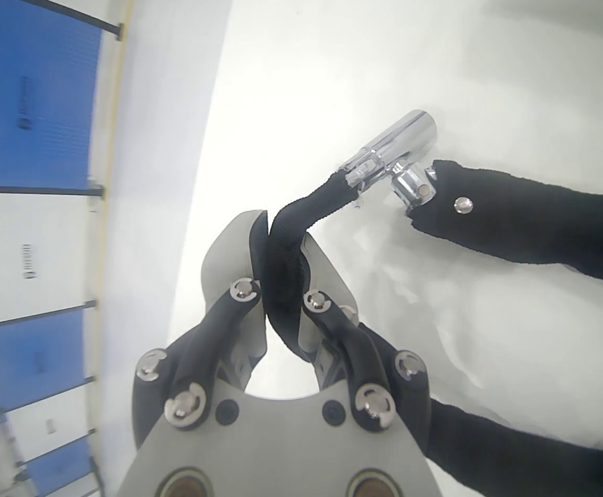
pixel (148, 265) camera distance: 6 feet
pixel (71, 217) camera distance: 8 feet
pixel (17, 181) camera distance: 6 feet
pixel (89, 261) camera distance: 9 feet
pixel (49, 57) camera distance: 5 feet
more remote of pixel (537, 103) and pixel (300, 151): Pixel (300, 151)
